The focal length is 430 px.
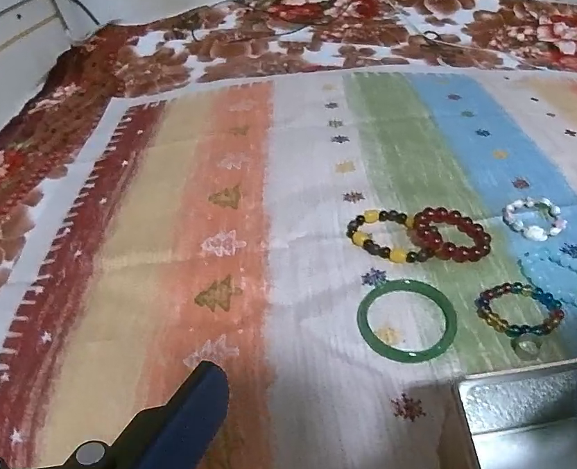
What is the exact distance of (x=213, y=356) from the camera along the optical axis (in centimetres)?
30.1

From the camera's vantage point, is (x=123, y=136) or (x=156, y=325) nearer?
(x=156, y=325)

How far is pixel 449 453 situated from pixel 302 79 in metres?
0.635

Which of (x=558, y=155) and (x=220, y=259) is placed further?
(x=558, y=155)

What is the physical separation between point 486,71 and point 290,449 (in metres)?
0.725

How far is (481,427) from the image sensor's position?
22.0 centimetres

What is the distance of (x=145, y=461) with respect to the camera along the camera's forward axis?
74mm

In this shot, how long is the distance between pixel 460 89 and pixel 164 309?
558mm

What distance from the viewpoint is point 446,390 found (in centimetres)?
25.7

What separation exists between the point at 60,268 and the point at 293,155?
0.298 metres

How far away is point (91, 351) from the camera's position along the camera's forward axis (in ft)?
1.044

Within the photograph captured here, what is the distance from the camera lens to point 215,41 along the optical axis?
2.866ft

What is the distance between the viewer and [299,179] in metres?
0.468

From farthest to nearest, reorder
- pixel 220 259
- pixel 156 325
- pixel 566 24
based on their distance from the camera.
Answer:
pixel 566 24 → pixel 220 259 → pixel 156 325

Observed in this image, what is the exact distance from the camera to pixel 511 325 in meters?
0.285

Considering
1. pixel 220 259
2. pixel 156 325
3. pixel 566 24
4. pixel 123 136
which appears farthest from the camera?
pixel 566 24

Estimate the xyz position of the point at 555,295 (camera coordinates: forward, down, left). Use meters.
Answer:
(0.300, 0.051, -0.217)

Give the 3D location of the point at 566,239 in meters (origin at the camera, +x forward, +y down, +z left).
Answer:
(0.346, 0.003, -0.264)

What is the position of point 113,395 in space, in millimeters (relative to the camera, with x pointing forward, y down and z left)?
(282, 113, 136)

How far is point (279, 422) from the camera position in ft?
0.835

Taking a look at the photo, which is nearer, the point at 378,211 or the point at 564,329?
the point at 564,329

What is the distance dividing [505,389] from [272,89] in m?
0.591

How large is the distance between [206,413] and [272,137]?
480 mm
